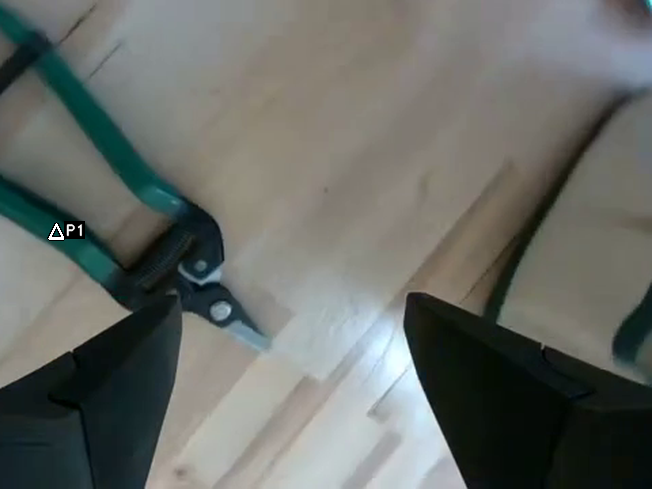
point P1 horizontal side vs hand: left
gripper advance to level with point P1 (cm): 3.8
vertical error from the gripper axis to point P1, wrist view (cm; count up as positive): +0.9
